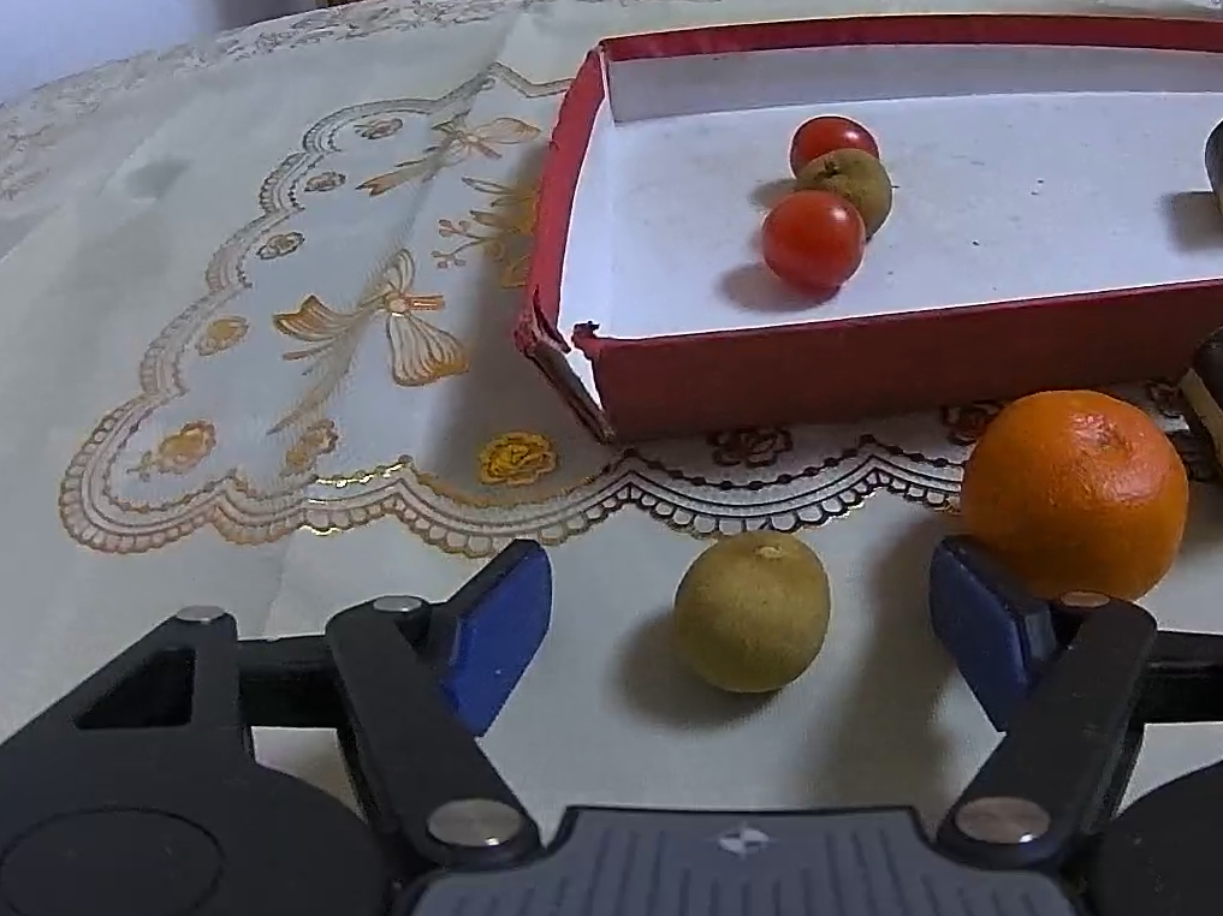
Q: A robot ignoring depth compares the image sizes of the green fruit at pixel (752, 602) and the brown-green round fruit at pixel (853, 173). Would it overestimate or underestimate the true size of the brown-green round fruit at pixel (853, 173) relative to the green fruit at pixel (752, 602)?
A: underestimate
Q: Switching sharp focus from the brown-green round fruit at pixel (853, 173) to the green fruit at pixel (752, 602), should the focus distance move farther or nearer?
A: nearer
